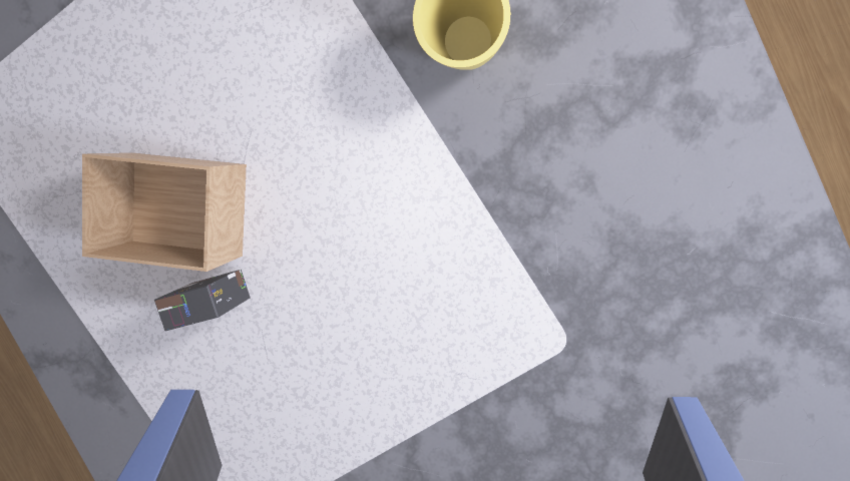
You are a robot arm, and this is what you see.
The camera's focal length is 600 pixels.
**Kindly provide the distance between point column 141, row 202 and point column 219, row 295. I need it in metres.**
approx. 0.10 metres

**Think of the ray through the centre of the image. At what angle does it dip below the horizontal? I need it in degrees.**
approx. 79 deg

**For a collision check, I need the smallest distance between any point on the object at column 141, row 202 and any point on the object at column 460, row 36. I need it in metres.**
approx. 0.15 metres

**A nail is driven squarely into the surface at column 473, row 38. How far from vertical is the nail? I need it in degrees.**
approx. 0 deg

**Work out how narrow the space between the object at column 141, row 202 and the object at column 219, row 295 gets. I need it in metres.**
approx. 0.01 metres

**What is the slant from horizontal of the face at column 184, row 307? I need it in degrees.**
approx. 0 deg

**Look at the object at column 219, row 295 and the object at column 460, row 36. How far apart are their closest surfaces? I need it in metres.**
approx. 0.20 metres

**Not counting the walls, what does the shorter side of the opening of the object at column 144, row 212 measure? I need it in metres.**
approx. 0.06 metres

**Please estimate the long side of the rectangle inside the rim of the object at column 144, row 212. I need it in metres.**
approx. 0.08 metres

